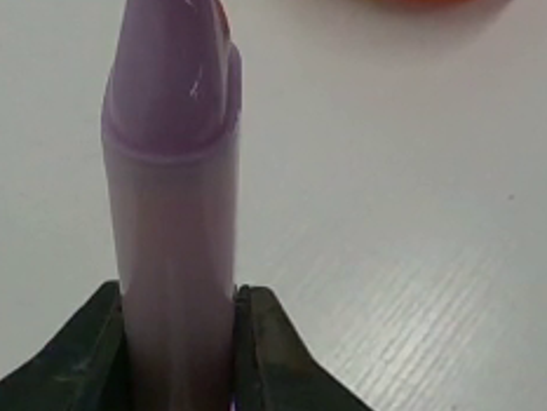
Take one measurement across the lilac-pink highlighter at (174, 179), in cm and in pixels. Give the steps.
Physical size ≈ 1.4 cm
Opposite edges: (109, 177), (236, 181)
Size in the image = √((236 − 109)² + (181 − 177)²) = 127 px
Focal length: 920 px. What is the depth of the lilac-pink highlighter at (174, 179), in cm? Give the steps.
Distance = focal length × physical size ÷ size in the image = 920 × 1.4 ÷ 127 = 10.1 cm
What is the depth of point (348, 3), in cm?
53.2
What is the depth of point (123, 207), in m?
0.105
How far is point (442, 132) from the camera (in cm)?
48.9
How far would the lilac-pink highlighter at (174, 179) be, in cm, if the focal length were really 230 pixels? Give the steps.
Distance = focal length × physical size ÷ size in the image = 230 × 1.4 ÷ 127 = 2.5 cm
